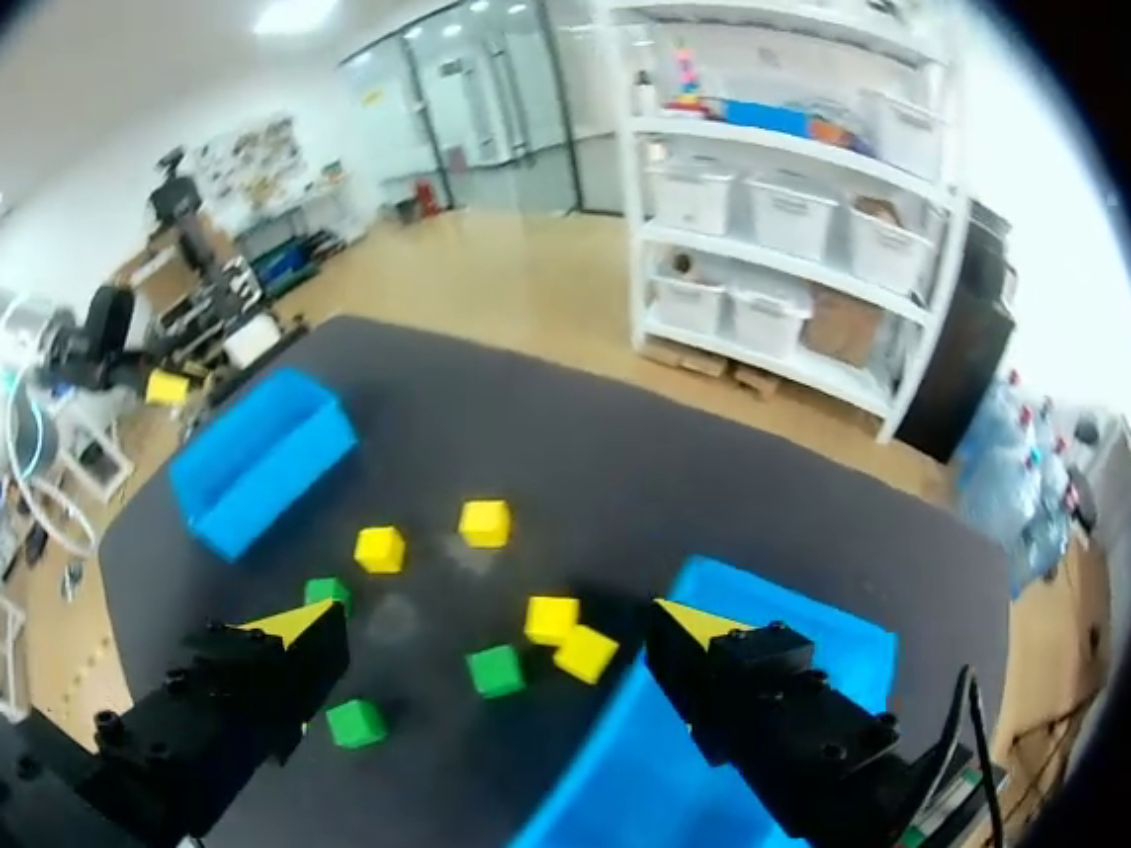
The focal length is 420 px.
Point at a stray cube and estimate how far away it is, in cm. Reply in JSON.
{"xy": [487, 518], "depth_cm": 34.6}
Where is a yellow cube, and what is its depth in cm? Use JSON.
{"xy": [584, 657], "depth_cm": 25.5}
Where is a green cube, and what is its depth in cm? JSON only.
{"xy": [495, 667], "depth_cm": 26.1}
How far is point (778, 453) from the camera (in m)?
0.357
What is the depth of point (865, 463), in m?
1.082
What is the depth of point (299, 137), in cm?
292.0
